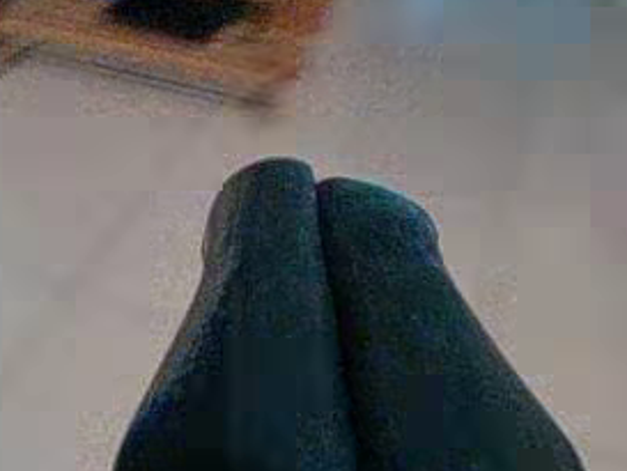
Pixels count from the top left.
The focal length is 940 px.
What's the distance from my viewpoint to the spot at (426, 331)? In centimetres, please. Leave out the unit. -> 7.3
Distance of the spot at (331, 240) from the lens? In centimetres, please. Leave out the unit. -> 8.5
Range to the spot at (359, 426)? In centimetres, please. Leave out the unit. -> 6.6
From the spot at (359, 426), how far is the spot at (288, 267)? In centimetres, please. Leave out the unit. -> 1.6
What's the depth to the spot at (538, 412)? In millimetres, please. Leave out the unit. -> 70
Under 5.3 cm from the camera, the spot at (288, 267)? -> No
